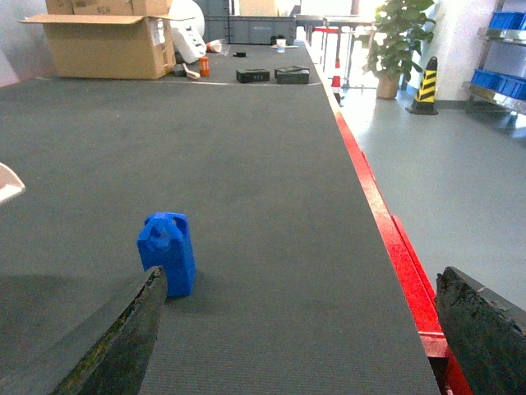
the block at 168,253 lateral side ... Left
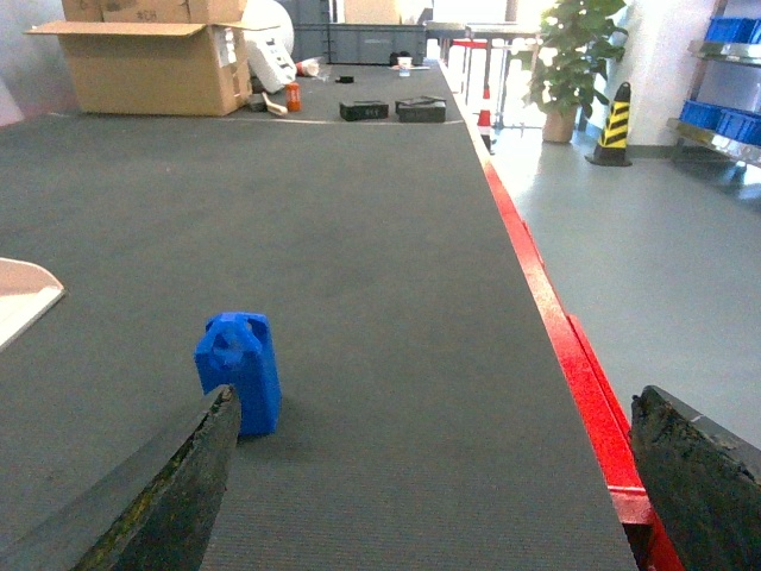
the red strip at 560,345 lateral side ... Right
